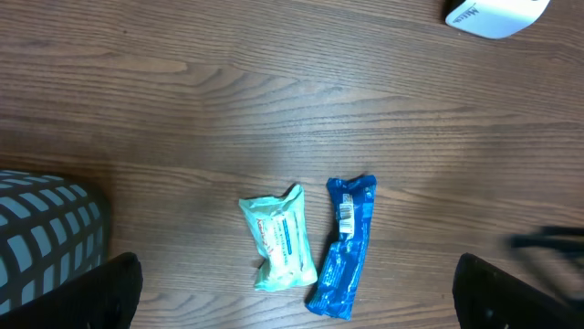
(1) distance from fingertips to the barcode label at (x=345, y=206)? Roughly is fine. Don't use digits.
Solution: Two hundred seventy-four millimetres
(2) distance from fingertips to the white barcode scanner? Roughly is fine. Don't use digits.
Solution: Three hundred ninety-four millimetres
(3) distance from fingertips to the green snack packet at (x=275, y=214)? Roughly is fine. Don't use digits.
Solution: Two hundred fifty-six millimetres
